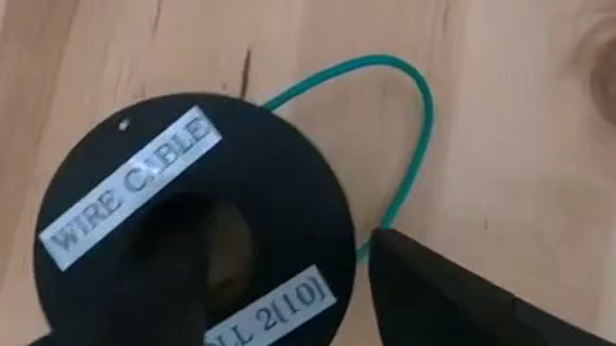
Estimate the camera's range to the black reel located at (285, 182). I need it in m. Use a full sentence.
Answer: The camera sees the black reel located at (285, 182) at a depth of 0.106 m.
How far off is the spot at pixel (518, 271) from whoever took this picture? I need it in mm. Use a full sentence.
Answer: The range from the camera to the spot at pixel (518, 271) is 143 mm.
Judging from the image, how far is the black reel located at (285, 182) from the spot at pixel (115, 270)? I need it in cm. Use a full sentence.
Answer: Between the black reel located at (285, 182) and the spot at pixel (115, 270), the distance is 3.7 cm.
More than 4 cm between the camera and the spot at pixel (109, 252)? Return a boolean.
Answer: True
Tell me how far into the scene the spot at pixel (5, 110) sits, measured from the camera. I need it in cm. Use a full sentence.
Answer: From the viewpoint of this photo, the spot at pixel (5, 110) is 14.3 cm away.
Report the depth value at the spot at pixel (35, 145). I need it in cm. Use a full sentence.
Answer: Looking through the camera, the spot at pixel (35, 145) is about 14.3 cm away.
